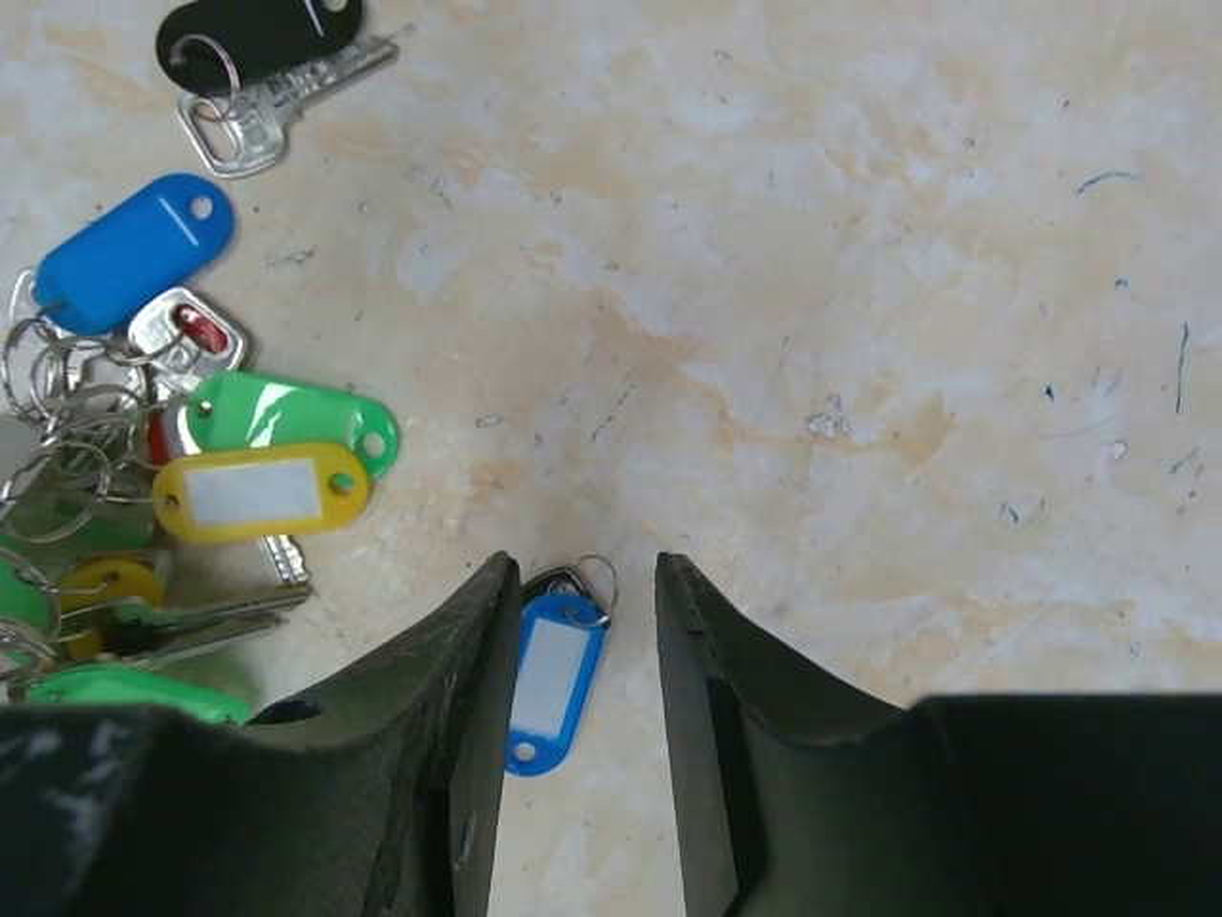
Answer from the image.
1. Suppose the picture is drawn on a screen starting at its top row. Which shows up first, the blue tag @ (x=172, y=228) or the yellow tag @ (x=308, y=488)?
the blue tag
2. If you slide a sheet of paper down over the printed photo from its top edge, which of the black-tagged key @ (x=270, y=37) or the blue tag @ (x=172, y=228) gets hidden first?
the black-tagged key
